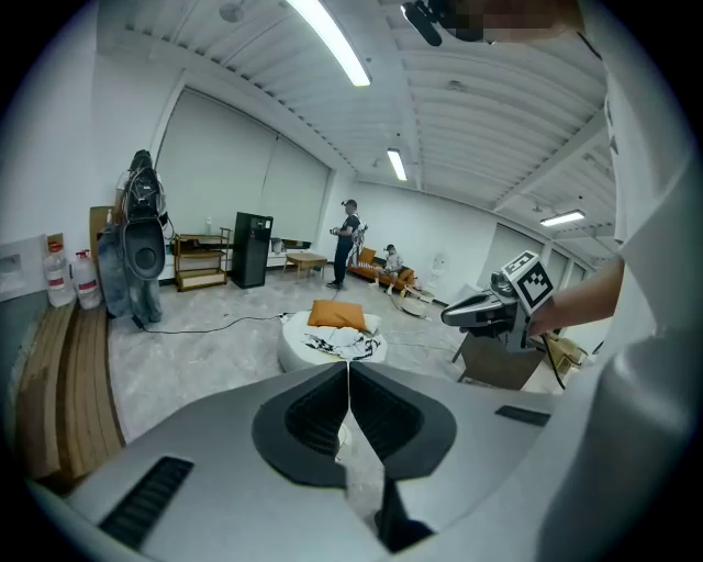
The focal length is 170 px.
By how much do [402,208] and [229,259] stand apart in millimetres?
4171

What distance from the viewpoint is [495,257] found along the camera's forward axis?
3.360 metres

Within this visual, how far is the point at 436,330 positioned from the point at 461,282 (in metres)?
2.061

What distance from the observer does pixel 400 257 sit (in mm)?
4010

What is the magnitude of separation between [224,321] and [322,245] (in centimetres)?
326.9

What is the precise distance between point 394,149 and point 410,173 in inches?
62.86

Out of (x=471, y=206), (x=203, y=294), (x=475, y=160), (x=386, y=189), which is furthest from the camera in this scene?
(x=386, y=189)

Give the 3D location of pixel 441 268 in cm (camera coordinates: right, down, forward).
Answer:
(237.1, -36.7, 390.0)

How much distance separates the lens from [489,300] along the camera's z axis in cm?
23.1

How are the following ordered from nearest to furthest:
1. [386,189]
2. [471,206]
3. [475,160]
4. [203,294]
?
1. [203,294]
2. [475,160]
3. [471,206]
4. [386,189]

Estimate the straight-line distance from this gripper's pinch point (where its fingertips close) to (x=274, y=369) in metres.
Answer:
1.314

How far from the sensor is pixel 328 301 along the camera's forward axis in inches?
66.84

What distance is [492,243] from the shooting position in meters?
3.357

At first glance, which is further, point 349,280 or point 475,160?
point 349,280

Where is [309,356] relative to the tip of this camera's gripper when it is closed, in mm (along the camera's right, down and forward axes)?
(-273, 449, 951)

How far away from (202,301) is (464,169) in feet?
15.244

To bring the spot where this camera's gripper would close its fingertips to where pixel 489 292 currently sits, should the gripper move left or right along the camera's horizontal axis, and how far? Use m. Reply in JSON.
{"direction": "right", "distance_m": 0.251}

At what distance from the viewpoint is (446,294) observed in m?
3.960

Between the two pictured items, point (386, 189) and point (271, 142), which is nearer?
point (271, 142)

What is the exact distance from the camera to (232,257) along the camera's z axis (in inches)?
85.32

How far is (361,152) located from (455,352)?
13.698 ft

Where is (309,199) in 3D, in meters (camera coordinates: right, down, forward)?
(-0.890, -1.922, 3.518)

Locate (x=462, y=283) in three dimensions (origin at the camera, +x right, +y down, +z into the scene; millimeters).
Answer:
(2946, 26, 3760)

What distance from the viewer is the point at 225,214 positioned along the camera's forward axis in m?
2.074

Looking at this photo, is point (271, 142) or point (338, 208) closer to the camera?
point (271, 142)

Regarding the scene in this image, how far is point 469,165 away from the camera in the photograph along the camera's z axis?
7.221ft

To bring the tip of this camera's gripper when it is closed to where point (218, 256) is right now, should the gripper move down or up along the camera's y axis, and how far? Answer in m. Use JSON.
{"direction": "up", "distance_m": 0.411}
